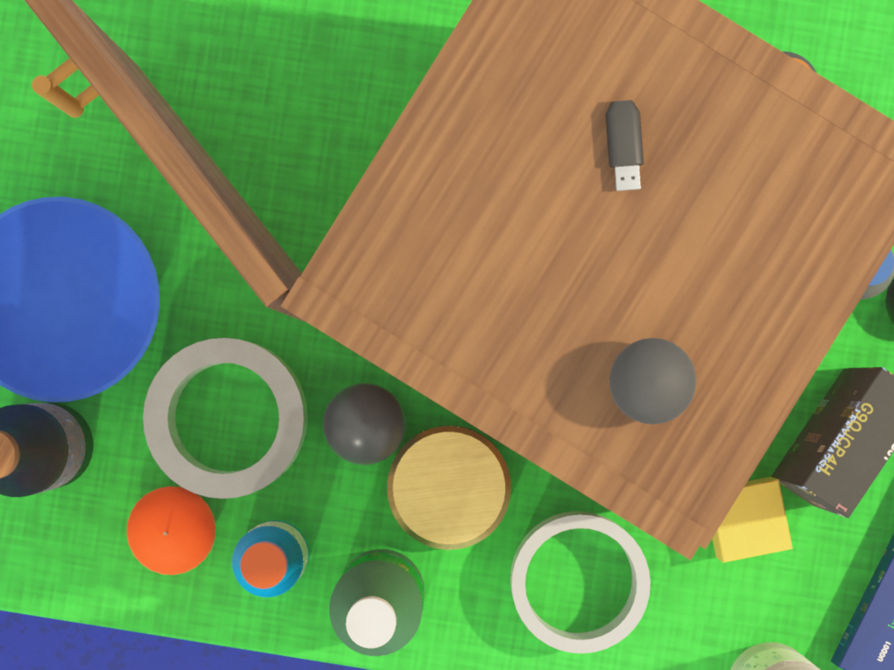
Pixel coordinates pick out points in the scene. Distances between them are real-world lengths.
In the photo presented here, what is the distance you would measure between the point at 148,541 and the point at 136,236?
0.208 m

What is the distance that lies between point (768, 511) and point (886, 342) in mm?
153

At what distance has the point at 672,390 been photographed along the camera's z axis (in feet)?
4.061

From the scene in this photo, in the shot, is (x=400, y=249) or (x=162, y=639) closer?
(x=400, y=249)

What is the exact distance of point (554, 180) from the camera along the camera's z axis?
128.1 centimetres

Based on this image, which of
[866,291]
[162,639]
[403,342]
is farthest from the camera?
[162,639]

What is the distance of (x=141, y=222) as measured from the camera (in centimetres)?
178.2

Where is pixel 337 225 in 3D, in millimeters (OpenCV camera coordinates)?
(-55, -55, 1281)

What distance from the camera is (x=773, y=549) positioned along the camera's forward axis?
172.9 cm

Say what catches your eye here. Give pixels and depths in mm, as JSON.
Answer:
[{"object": "can", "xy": [448, 487], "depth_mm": 1743}]

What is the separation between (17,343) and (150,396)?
11.1 centimetres

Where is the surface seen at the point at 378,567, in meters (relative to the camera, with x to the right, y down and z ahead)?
(-0.044, 0.149, 1.633)

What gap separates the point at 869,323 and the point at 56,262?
570mm

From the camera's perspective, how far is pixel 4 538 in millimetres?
1779

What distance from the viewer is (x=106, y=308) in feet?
5.831

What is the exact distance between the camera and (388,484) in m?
1.747

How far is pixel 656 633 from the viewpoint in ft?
5.827

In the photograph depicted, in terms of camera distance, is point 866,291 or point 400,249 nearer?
point 400,249
